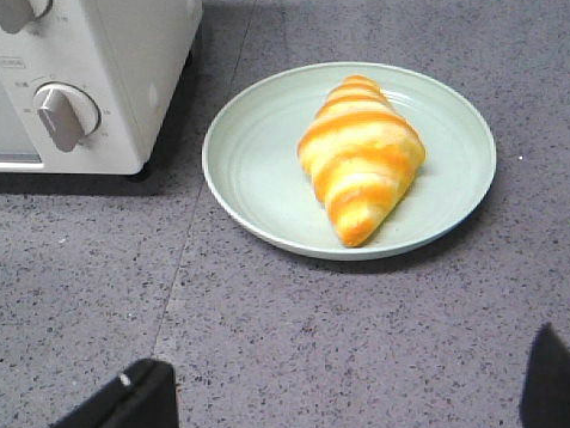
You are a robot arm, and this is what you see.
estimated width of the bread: 0.073 metres
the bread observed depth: 0.366 metres
